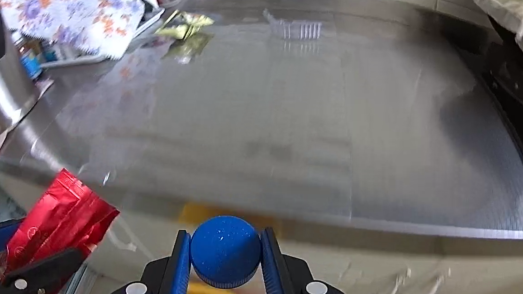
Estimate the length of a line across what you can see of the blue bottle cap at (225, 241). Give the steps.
Actual span ≈ 3.2 cm
Opposite edges: (225, 215), (225, 288)
Apparent span = 288 - 215 = 73 px
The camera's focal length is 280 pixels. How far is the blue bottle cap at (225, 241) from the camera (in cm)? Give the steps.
Depth = focal length · actual span / apparent span = 280 · 3.2 / 73 = 12.3 cm
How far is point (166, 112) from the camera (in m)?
0.322
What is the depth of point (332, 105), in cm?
29.6
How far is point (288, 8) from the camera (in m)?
0.540
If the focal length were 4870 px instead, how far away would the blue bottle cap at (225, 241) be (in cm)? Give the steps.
Depth = focal length · actual span / apparent span = 4870 · 3.2 / 73 = 213.5 cm
